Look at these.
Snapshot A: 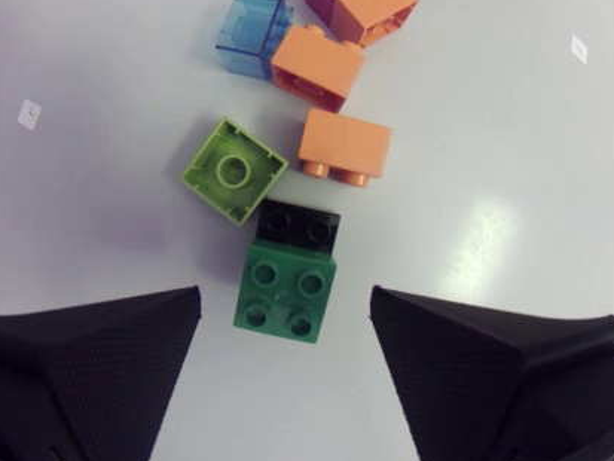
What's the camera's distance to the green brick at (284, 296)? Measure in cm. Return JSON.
{"answer_cm": 11.5}
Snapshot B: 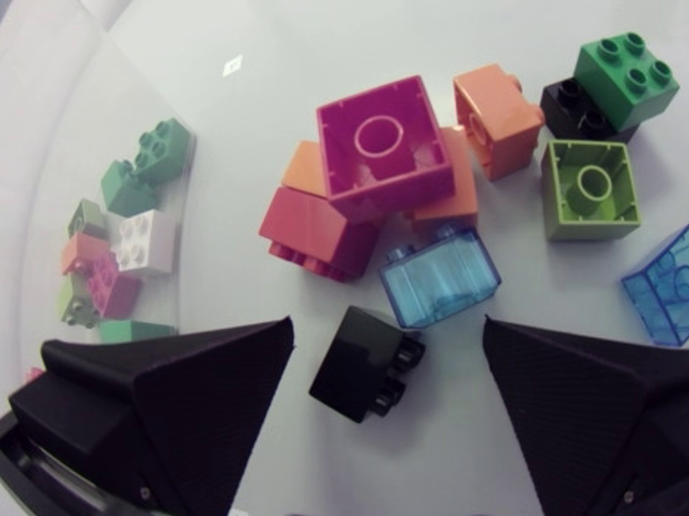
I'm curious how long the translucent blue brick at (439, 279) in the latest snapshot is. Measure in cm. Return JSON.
{"answer_cm": 3.2}
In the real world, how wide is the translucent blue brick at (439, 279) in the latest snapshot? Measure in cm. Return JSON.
{"answer_cm": 2.1}
